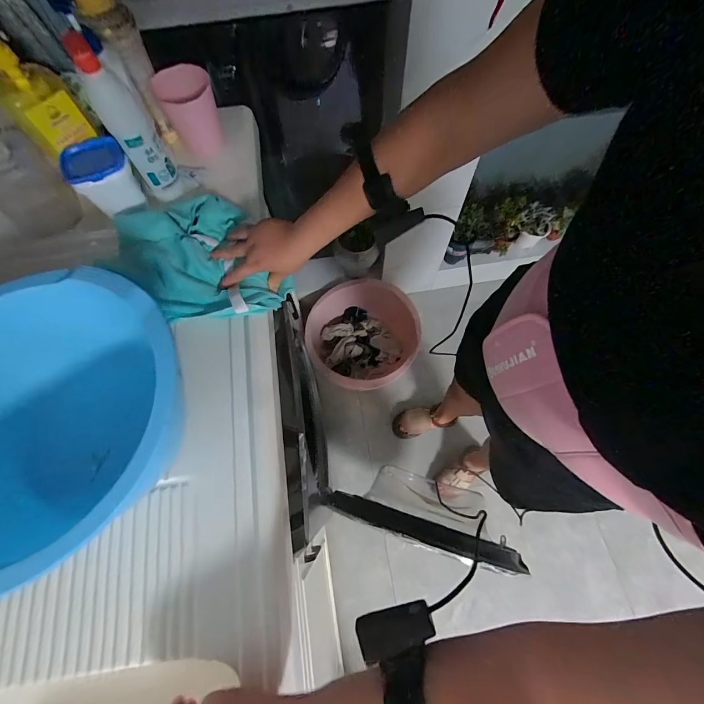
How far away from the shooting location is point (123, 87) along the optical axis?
48.0 cm

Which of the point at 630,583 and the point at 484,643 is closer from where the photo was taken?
the point at 484,643

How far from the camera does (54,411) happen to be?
459 mm

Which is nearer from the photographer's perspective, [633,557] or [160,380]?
[160,380]

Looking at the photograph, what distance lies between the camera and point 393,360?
143.2cm

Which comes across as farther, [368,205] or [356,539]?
[356,539]

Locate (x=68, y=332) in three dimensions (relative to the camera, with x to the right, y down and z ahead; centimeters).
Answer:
(-40.0, -2.8, 46.0)

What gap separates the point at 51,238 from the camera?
1.897 ft

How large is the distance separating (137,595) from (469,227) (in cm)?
138.9

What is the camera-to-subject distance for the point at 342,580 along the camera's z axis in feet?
3.627

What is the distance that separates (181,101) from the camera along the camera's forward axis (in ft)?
1.999

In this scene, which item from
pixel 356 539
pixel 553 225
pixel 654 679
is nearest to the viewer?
pixel 654 679

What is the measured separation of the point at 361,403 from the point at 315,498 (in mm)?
560

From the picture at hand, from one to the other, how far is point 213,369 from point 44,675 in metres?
0.418

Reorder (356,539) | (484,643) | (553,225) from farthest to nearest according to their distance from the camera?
(553,225)
(356,539)
(484,643)

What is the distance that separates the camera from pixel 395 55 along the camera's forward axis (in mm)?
877

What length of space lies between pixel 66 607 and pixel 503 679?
0.535 meters

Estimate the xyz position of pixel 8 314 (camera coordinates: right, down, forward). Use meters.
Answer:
(-0.439, -0.048, 0.416)

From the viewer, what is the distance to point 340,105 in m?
1.064

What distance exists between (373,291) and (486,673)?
51.47 inches

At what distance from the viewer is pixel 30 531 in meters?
0.400

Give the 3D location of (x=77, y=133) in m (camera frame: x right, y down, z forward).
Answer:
(-0.438, -0.348, 0.519)

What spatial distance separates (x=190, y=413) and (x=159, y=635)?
10.85 inches
